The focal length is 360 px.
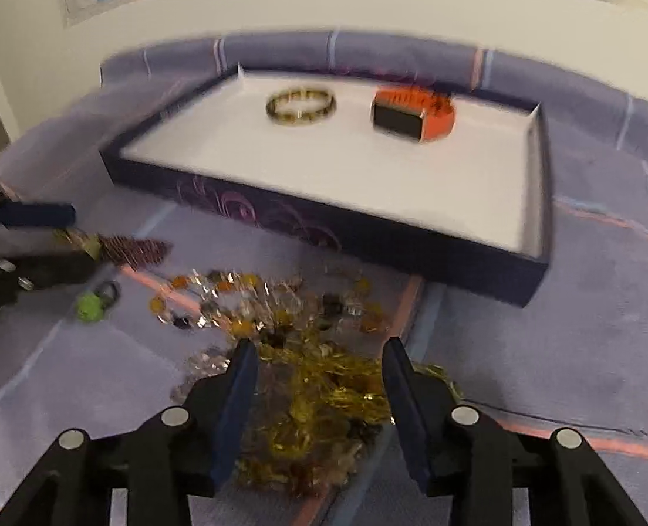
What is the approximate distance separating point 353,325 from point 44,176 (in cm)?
34.6

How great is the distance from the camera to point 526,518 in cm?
8.8

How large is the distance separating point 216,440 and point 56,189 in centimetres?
31.1

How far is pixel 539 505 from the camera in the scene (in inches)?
2.15

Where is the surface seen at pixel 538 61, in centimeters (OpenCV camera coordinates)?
(22.3, -20.7, 28.0)

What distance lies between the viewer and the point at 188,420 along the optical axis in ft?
0.24

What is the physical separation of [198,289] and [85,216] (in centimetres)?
13.7

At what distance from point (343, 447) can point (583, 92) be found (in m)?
0.38

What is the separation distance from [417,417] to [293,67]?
1.084 feet

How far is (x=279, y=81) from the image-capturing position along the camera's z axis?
0.33 metres

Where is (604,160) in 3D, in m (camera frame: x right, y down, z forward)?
(0.234, -0.084, 0.223)

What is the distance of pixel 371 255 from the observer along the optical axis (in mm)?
171

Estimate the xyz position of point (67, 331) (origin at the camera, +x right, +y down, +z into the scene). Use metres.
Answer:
(-0.139, 0.038, 0.158)

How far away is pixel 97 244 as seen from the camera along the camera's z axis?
19.0 centimetres

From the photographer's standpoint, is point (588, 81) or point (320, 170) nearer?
point (320, 170)

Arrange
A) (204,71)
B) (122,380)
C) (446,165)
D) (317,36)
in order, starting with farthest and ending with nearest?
(204,71) > (317,36) > (446,165) > (122,380)

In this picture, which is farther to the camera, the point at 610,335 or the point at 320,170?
the point at 320,170

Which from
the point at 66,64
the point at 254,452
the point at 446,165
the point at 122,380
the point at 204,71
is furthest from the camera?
the point at 66,64

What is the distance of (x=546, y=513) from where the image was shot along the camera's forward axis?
0.165ft

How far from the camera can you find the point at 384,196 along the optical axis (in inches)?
8.18

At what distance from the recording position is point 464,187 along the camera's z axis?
0.21m

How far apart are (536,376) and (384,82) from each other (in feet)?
0.86
